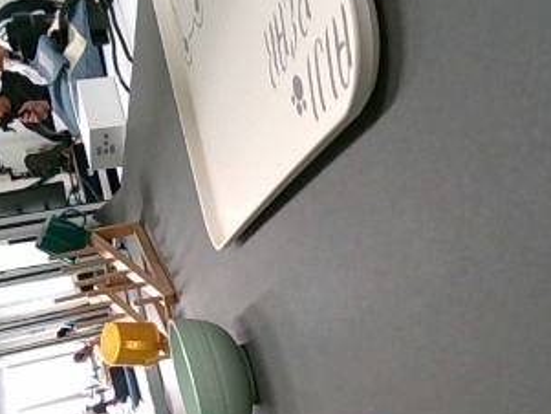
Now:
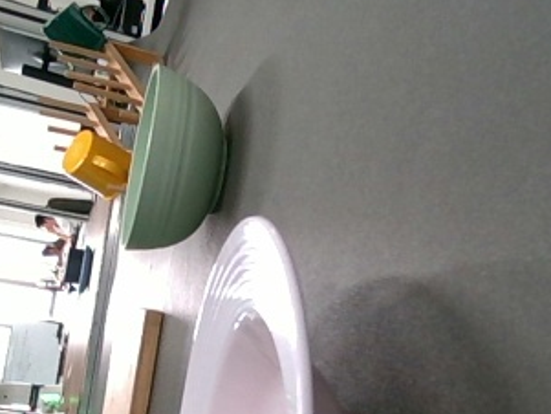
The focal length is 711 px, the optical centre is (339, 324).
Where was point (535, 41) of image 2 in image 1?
out of view
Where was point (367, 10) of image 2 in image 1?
[322, 323]
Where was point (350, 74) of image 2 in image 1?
[328, 363]
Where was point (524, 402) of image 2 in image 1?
out of view
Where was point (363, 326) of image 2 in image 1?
out of view
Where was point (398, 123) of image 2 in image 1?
out of view
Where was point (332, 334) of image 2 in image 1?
out of view
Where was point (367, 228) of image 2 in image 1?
out of view
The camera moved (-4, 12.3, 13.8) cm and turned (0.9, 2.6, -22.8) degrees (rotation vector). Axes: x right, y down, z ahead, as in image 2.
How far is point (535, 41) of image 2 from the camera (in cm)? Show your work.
In image 1: out of view, so can't triangulate
Depth by eye ≈ 16.9 cm
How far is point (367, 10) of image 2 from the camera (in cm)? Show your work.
In image 1: (322, 323)
Lens distortion: small
With the camera's turn undone = (322, 323) rotated by (-0.9, -2.6, 22.8) degrees = (290, 321)
Shift in y = 321 - 10 = 311 px
Pixels from centre = 321 - 324 = -3 px
Depth = (focal length · move down - pixels from centre · move ahead) / shift = (711 · 12.3 - (-3) · 13.8) / 311 = (8745.3 - (-41.4)) / 311 = 8786.7 / 311 = 28.3 cm
